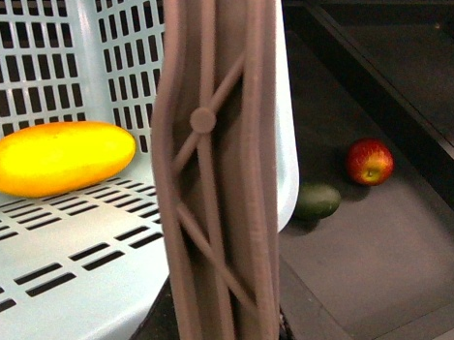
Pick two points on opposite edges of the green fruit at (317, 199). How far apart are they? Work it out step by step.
Real size ≈ 6.0 cm
Edge pixels: (313, 220), (322, 183)
Size in the image = √((322 − 313)² + (220 − 183)²) = 38 px
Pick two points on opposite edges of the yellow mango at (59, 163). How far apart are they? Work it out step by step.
Real size ≈ 5.6 cm
Edge pixels: (53, 123), (64, 192)
Size in the image = √((64 − 53)² + (192 − 123)²) = 70 px
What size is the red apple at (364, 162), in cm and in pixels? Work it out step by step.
Real size ≈ 8.0 cm
Edge pixels: (346, 162), (393, 162)
Size in the image = 393 − 346 = 47 px
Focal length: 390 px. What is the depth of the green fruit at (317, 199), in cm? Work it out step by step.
Depth = focal length × real size ÷ size in the image = 390 × 6.0 ÷ 38 = 61.6 cm
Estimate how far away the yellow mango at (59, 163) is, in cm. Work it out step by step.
Depth = focal length × real size ÷ size in the image = 390 × 5.6 ÷ 70 = 31.2 cm
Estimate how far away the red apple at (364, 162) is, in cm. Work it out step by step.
Depth = focal length × real size ÷ size in the image = 390 × 8.0 ÷ 47 = 66.4 cm
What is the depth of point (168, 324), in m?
0.073
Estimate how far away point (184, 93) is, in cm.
7.1
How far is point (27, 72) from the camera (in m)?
0.358
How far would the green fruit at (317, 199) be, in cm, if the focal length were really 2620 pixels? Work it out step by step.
Depth = focal length × real size ÷ size in the image = 2620 × 6.0 ÷ 38 = 413.7 cm
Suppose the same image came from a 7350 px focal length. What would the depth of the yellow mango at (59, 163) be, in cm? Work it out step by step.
Depth = focal length × real size ÷ size in the image = 7350 × 5.6 ÷ 70 = 588.0 cm
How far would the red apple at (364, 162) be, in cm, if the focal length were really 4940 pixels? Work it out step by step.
Depth = focal length × real size ÷ size in the image = 4940 × 8.0 ÷ 47 = 840.9 cm
